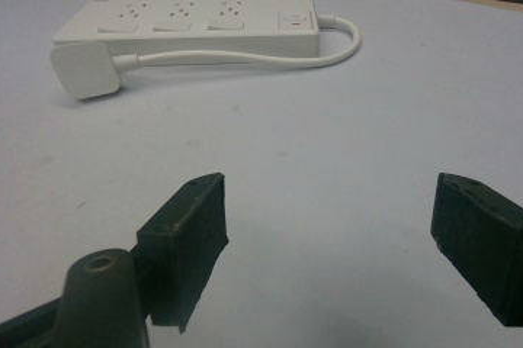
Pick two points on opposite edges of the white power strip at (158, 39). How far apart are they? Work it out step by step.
Real size ~ 23.0 cm
Opposite edges: (52, 54), (334, 16)
Apparent size = sqrt((334 - 52)**2 + (54 - 16)**2) = 285 px
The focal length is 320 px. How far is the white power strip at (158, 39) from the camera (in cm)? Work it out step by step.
Distance from the camera = focal length * real size / apparent size = 320 * 23.0 / 285 = 25.8 cm
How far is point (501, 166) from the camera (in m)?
0.190
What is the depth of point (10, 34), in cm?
30.4
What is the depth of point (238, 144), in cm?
20.2
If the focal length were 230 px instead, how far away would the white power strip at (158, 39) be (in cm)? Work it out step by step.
Distance from the camera = focal length * real size / apparent size = 230 * 23.0 / 285 = 18.6 cm
